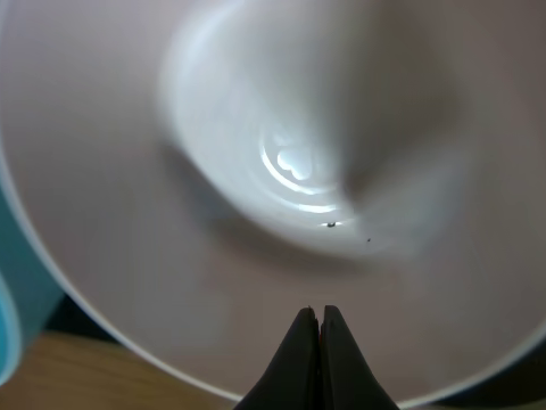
In the wrist camera view, aligning the jaws with the white bowl near x=455, y=98 takes a move of four centimetres to the right and six centimetres up.
Looking down the gripper's axis, the fingertips are behind the white bowl near x=455, y=98 by three centimetres.
